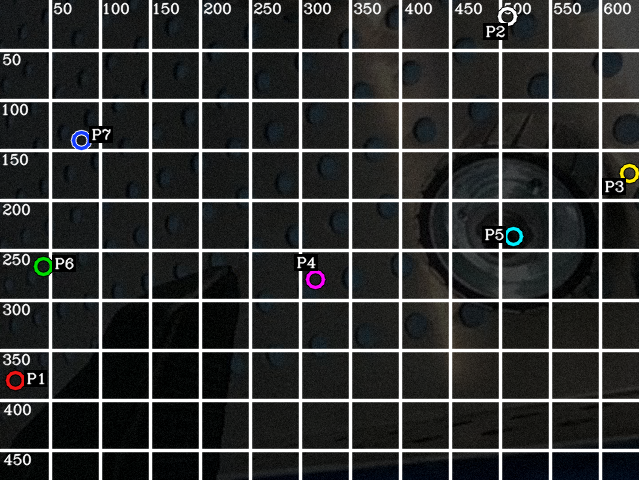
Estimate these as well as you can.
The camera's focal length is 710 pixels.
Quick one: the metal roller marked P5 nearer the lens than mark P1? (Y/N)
Y
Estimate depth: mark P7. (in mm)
261 millimeters
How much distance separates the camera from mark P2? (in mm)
160 millimeters
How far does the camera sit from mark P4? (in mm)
197 millimeters
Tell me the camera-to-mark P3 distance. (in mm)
145 millimeters
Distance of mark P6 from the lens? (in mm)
276 millimeters
